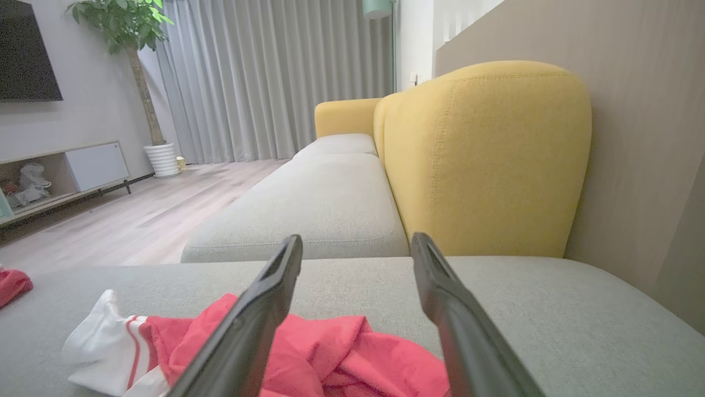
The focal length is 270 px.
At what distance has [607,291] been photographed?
0.354m

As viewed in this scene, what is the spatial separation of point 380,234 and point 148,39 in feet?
11.377

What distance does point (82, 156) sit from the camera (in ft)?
6.725

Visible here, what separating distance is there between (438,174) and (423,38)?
1706 mm

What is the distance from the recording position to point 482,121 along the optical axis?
46.2 centimetres

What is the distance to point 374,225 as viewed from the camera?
66.4 cm

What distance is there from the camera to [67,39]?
7.284 feet

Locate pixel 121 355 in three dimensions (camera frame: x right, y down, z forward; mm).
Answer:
(-197, 116, 223)

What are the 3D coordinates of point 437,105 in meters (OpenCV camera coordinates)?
(0.158, -0.216, 0.507)

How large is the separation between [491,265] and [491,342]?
41.2 cm

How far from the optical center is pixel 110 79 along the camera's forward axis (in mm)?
2659

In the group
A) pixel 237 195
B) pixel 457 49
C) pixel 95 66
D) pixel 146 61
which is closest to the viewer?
pixel 457 49

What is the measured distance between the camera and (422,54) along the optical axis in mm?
1821

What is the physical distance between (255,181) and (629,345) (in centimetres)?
273.6

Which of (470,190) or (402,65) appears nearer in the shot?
(470,190)

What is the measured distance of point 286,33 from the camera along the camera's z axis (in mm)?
3267

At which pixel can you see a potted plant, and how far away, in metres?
(118, 22), 2.514 metres
